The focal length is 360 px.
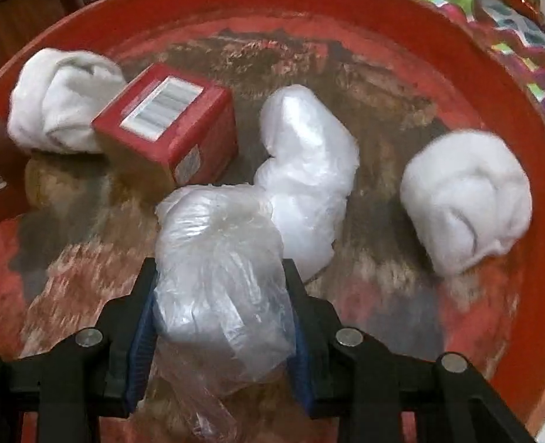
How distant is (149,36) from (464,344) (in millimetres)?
267

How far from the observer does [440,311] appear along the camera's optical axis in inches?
5.50

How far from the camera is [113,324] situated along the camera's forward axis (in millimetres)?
82

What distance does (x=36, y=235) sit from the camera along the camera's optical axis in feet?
0.504

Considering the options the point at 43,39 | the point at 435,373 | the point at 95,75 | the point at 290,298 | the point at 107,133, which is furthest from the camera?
the point at 43,39

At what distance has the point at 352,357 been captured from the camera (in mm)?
76

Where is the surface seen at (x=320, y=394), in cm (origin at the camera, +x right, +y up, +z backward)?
(1.1, -3.7, -7.0)

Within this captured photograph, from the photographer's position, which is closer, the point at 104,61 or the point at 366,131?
the point at 104,61

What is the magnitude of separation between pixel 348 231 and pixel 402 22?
0.149 m

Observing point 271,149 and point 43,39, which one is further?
point 43,39

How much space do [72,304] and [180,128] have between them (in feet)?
0.301

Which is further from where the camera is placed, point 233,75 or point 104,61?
point 233,75

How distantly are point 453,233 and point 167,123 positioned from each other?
0.113 m

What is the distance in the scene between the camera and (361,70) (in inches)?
8.03

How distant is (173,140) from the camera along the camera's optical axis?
125mm

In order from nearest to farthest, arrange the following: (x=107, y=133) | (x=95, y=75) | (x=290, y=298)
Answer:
(x=290, y=298) → (x=107, y=133) → (x=95, y=75)

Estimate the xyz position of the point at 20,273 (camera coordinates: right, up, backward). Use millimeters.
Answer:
(-121, -29, -144)

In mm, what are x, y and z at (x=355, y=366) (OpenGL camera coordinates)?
(19, -32, -74)

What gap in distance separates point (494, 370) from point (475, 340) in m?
0.018

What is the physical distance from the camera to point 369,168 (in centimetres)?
17.2

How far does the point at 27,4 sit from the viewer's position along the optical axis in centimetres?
144.0

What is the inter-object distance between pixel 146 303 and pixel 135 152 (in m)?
0.063

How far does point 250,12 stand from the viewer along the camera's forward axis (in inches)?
9.03
